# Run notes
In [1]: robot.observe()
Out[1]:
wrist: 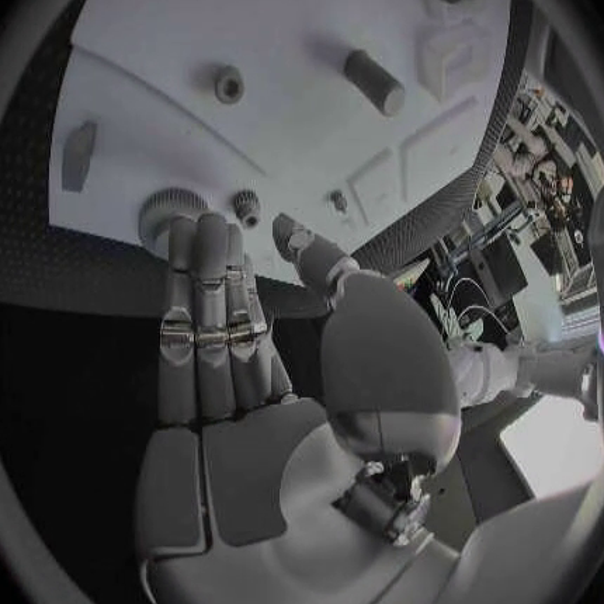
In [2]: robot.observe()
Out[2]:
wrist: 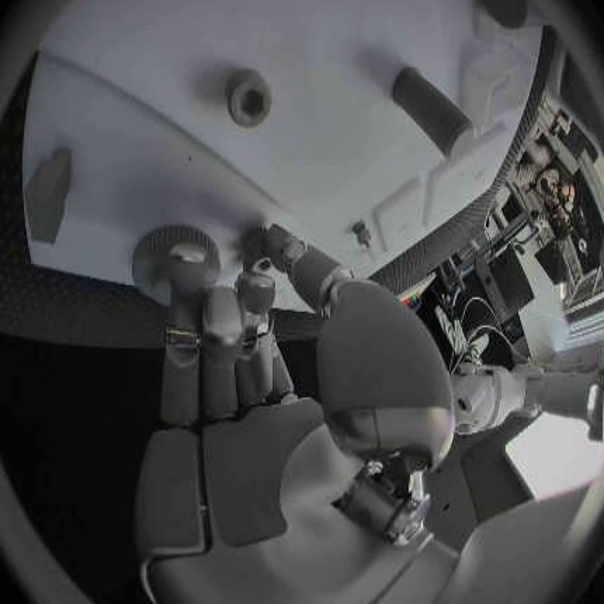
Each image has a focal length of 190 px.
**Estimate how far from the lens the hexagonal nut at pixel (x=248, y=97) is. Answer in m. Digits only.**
0.039

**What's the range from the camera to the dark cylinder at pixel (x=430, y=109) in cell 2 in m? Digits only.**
0.046

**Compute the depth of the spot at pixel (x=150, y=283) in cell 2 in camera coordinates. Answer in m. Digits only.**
0.098

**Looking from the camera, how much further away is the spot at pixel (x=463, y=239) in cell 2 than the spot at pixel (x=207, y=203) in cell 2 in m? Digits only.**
0.328

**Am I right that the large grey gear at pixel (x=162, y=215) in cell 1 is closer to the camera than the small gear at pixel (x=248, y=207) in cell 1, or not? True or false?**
True.

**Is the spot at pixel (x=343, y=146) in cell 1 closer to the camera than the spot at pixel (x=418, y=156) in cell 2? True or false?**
False.

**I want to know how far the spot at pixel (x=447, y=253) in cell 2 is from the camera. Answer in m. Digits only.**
0.478

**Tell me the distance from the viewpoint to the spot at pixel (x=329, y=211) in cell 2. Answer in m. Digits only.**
0.137

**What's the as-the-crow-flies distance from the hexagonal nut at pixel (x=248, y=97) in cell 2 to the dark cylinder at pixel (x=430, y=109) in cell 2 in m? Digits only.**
0.065

